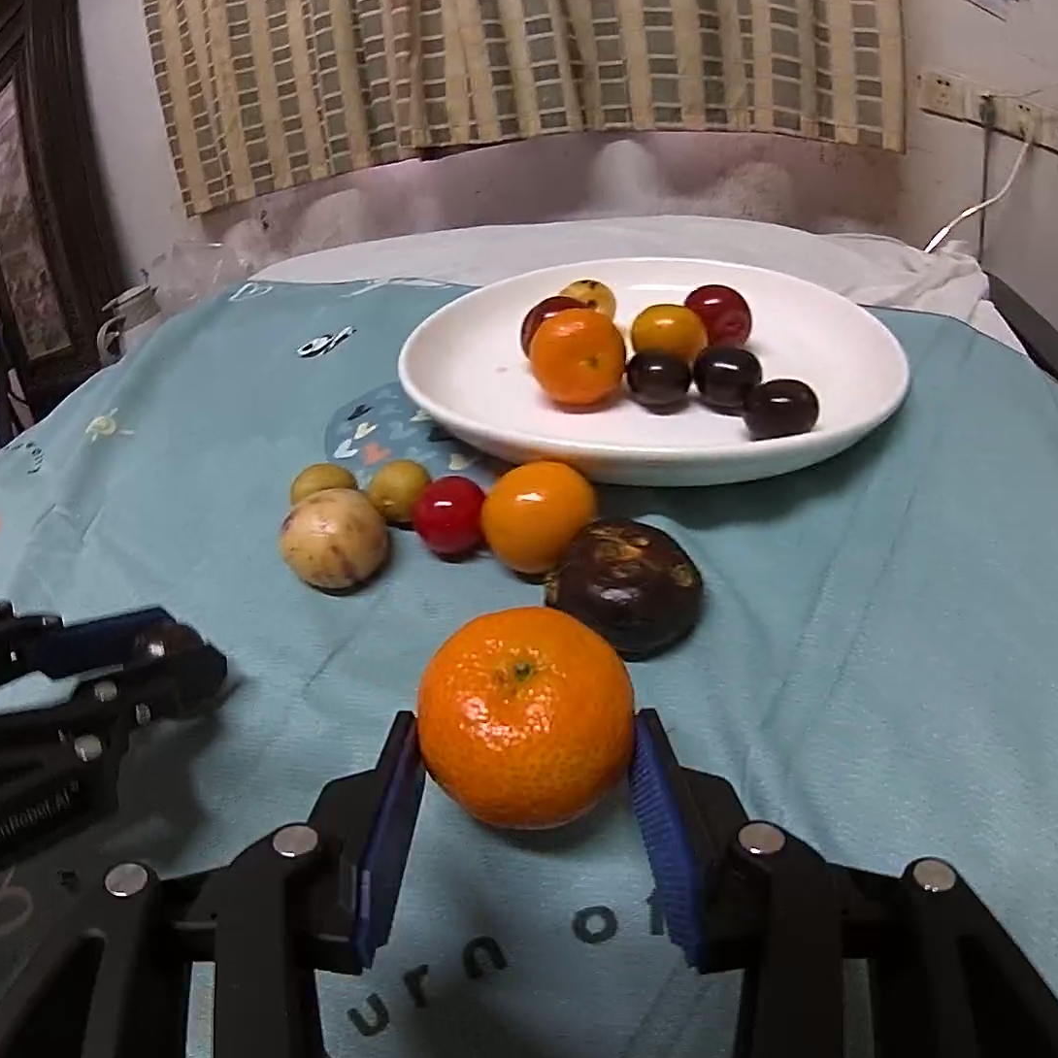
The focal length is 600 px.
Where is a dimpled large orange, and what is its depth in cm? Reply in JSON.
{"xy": [525, 697], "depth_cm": 10.4}
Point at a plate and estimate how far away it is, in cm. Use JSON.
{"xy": [466, 373], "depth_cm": 31.1}
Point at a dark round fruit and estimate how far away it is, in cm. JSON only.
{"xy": [783, 408], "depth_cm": 21.9}
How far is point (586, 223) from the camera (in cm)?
55.9
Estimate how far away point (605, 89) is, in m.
0.770
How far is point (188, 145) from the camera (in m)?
0.913
